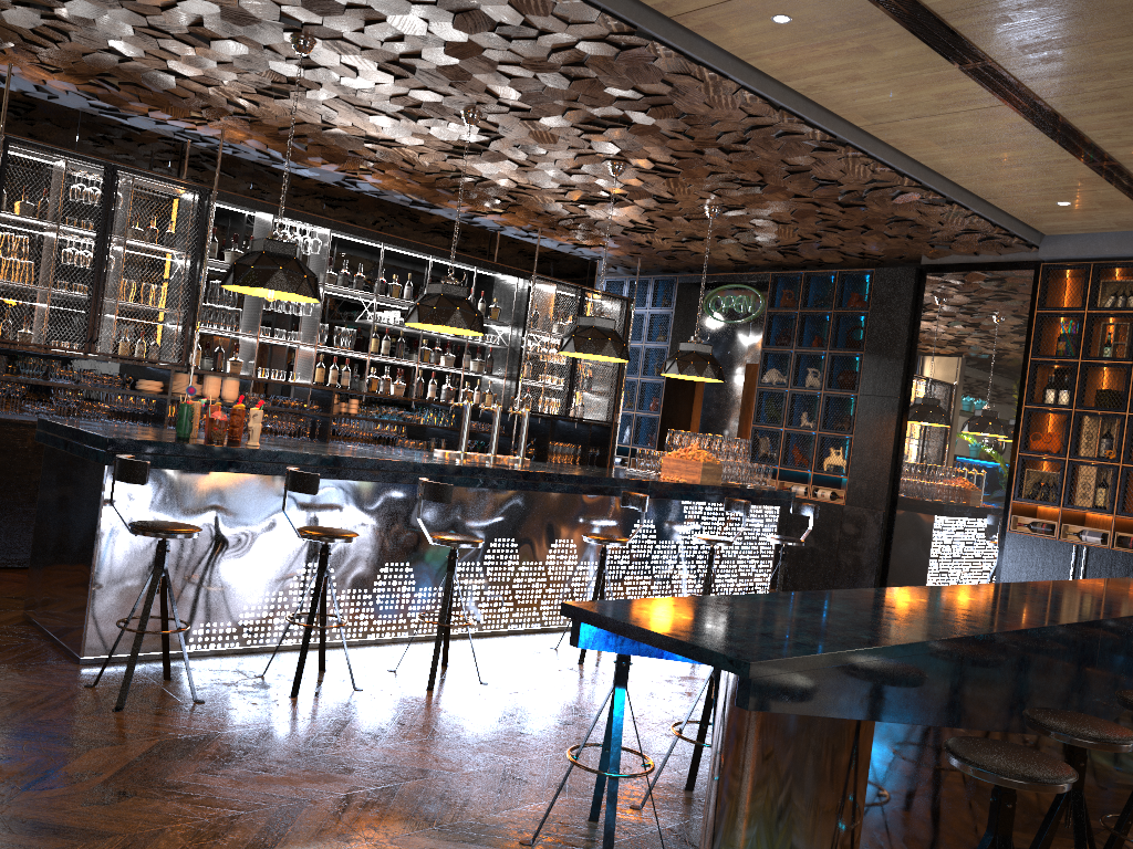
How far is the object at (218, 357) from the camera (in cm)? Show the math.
Edges: (219, 338), (218, 372)
Real size: about 29.7 cm
Size in the image = sqrt((219 - 218)^2 + (372 - 338)^2) = 34 px
Focal length: about 980 px
Distance from the camera = focal length * real size / size in the image = 980 * 29.7 / 34 = 856.1 cm
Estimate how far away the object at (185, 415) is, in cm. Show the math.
Edges: (188, 395), (183, 439)
Real size: about 25.0 cm
Size in the image = sqrt((188 - 183)^2 + (439 - 395)^2) = 44 px
Distance from the camera = focal length * real size / size in the image = 980 * 25.0 / 44 = 556.8 cm
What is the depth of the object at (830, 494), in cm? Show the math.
Edges: (811, 492), (844, 496)
Real size: about 34.8 cm
Size in the image = sqrt((844 - 811)^2 + (496 - 492)^2) = 33 px
Distance from the camera = focal length * real size / size in the image = 980 * 34.8 / 33 = 1033.5 cm
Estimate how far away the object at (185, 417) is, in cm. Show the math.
Edges: (188, 399), (182, 440)
Real size: about 22.6 cm
Size in the image = sqrt((188 - 182)^2 + (440 - 399)^2) = 41 px
Distance from the camera = focal length * real size / size in the image = 980 * 22.6 / 41 = 540.2 cm
